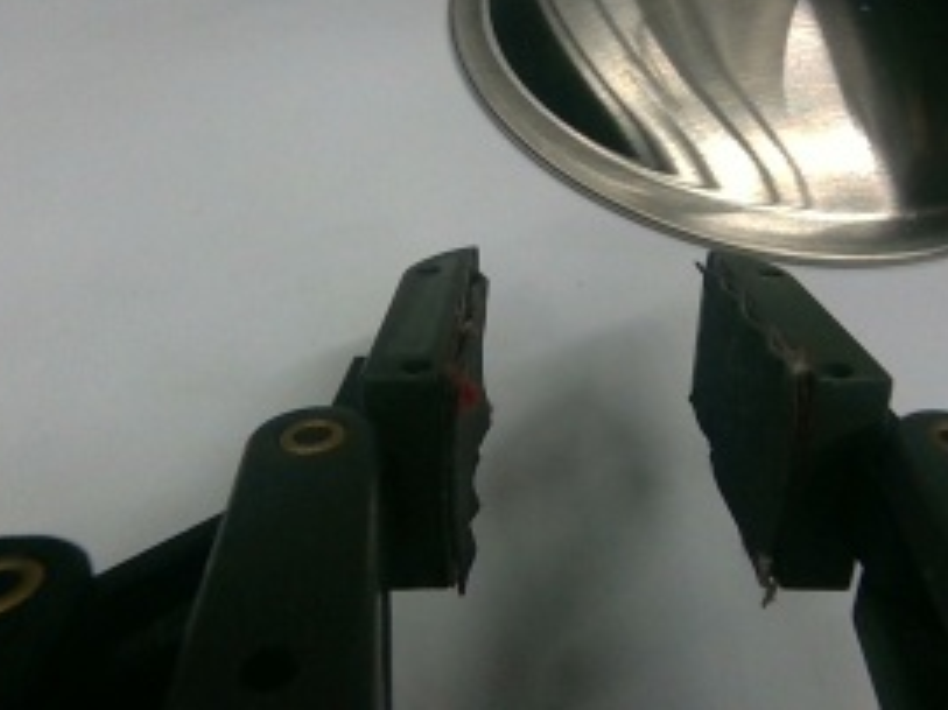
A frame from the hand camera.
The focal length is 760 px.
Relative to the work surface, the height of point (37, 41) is 0.0 inches.
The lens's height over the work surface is 4.3 inches.
